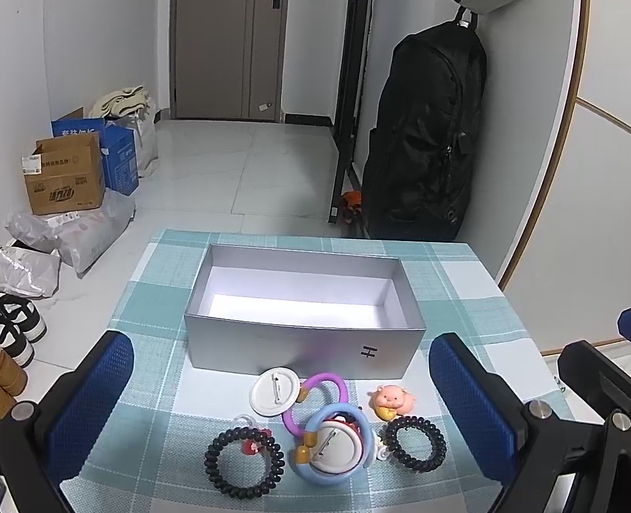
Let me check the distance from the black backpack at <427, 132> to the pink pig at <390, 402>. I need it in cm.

roughly 43.7 centimeters

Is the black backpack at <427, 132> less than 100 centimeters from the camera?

yes

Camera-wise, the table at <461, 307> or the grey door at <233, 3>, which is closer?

the table

